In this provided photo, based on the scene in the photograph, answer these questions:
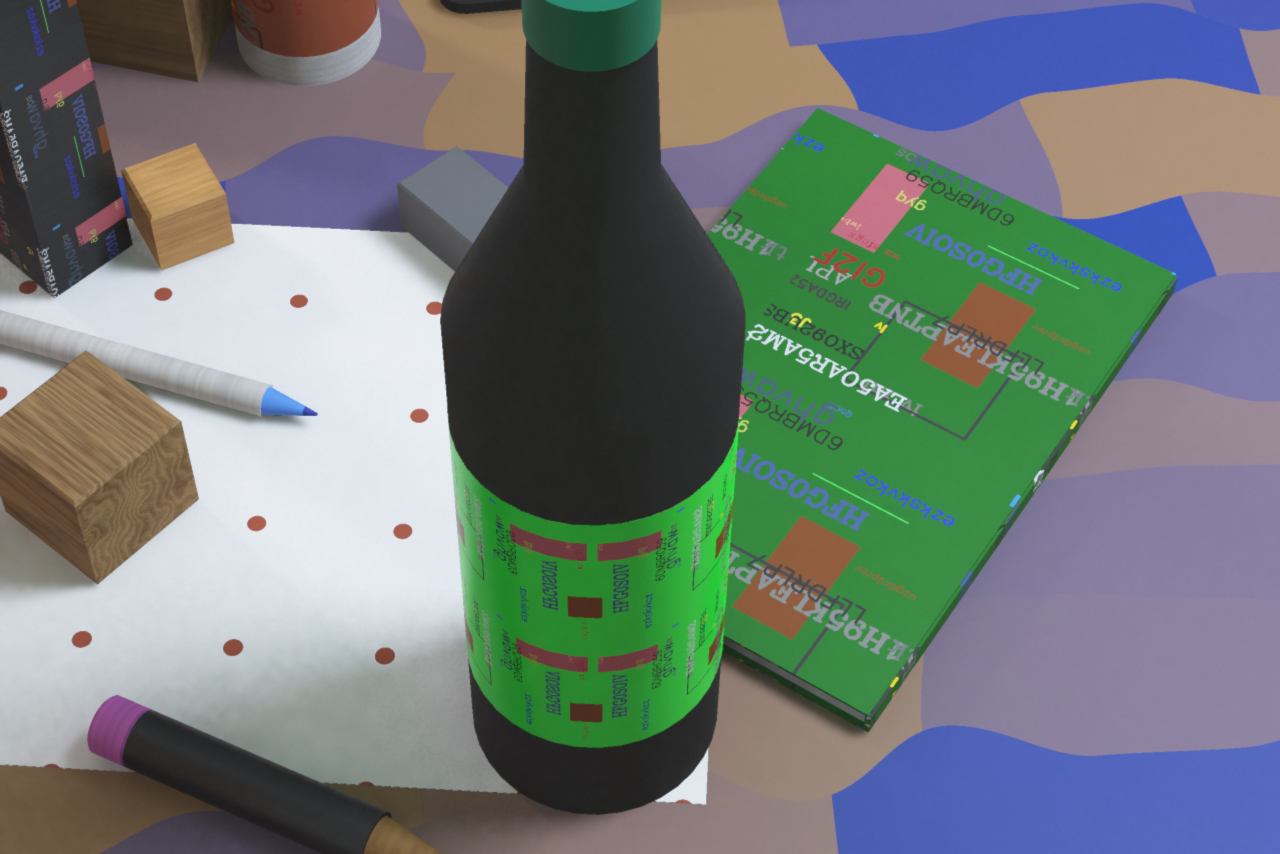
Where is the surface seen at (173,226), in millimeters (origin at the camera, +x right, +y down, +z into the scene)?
(-163, -70, 834)

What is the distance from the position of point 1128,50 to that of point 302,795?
444mm

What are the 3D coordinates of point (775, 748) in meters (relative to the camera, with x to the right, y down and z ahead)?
(0.042, 0.099, 0.733)

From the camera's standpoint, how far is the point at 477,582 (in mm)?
649

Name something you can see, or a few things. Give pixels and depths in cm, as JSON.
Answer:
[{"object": "cube", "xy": [178, 206], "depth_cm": 83.0}, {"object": "bottle", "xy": [593, 433], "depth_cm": 57.1}]

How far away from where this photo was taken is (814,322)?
825mm

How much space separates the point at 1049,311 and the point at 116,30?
1.185 feet

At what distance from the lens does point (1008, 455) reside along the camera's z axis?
2.596ft

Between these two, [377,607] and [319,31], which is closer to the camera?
[377,607]

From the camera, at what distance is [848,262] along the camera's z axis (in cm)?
84.2

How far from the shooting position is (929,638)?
75.2 centimetres

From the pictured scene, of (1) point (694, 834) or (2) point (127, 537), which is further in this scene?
(2) point (127, 537)

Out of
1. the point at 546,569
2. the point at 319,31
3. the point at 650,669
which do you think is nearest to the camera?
the point at 546,569

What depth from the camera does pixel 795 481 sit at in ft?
2.571

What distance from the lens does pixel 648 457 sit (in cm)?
58.2

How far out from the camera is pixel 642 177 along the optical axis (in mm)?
540

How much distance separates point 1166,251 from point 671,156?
18.3 cm

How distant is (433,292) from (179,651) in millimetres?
166
